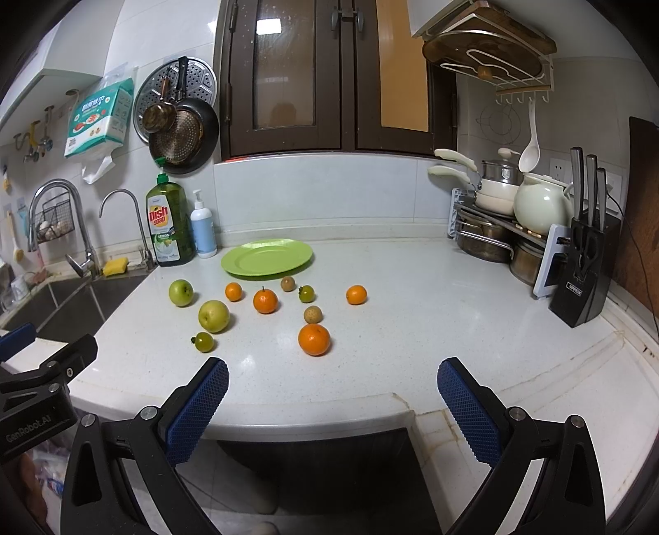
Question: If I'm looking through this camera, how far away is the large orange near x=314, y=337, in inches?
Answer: 12.3 in.

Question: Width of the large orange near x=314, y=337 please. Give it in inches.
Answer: 1.6 in.

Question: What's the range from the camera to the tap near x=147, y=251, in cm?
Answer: 59.5 cm.

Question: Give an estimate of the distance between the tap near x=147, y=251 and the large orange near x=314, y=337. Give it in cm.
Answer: 61.2 cm.

